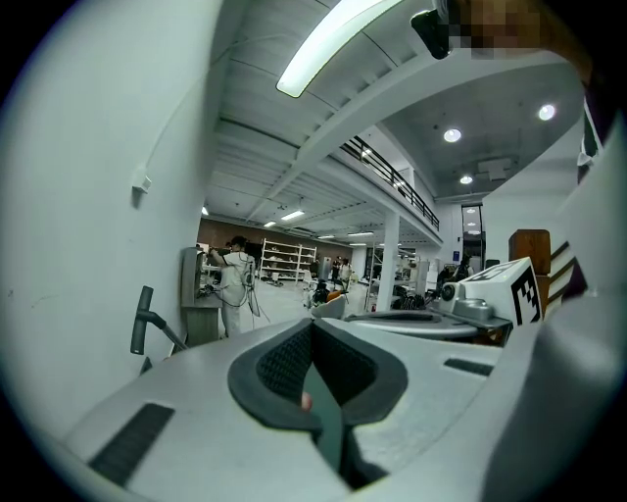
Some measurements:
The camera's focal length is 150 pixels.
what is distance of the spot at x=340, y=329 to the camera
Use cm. 8.8 cm.
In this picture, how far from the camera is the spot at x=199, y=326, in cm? Roughly 107.1 cm.
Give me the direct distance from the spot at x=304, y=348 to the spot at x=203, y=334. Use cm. I'd say 161.3 cm.
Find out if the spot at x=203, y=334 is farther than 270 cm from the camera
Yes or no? no
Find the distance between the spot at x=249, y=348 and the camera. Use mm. Estimated at 65 mm.
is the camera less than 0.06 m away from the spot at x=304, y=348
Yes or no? no
